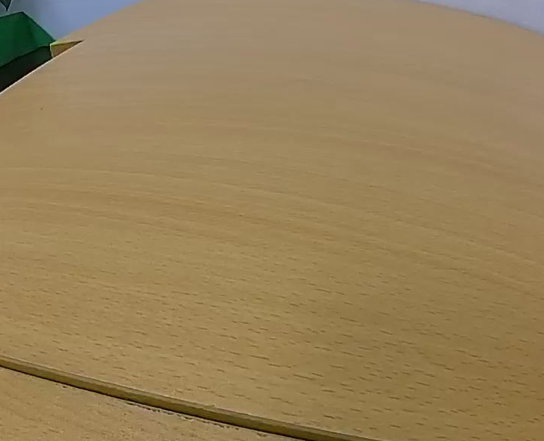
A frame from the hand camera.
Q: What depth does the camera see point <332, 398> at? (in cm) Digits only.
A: 12.2
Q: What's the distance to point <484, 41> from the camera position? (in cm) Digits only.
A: 49.6
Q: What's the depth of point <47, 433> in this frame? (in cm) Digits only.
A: 11.1
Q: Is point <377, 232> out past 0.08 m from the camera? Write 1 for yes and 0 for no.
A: 1
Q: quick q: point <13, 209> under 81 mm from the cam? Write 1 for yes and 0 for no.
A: 0
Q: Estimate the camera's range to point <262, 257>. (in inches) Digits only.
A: 6.6
